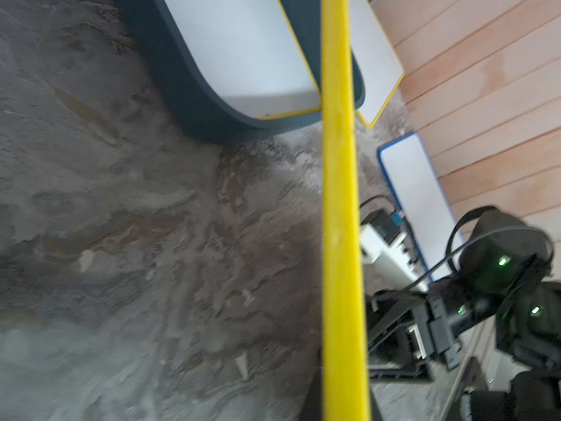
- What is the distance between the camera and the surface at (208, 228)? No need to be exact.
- 282 millimeters
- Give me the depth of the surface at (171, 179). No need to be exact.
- 273 millimeters
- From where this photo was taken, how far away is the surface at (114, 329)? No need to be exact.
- 225 millimeters
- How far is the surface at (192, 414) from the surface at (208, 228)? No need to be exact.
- 122 millimeters
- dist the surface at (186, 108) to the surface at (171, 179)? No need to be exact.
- 53 millimeters
